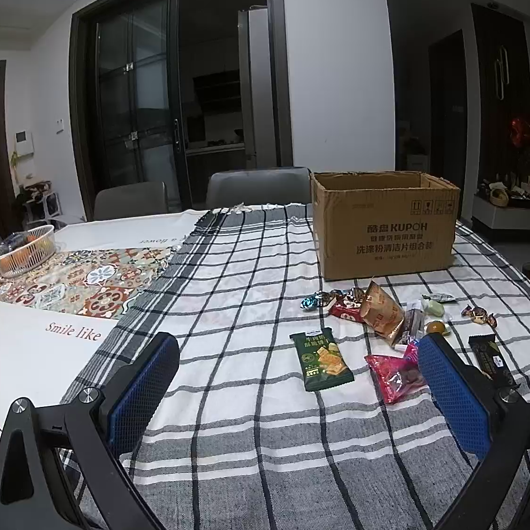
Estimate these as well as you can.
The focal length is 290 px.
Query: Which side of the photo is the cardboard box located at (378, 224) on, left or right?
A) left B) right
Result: B)
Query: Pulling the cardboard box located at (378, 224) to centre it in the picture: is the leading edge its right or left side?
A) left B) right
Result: A)
